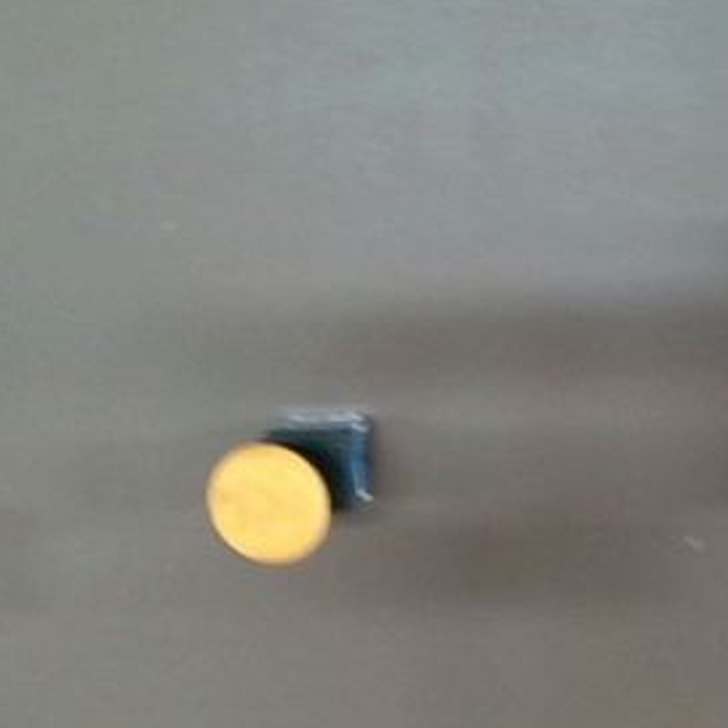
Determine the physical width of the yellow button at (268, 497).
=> Around 4.1 cm.
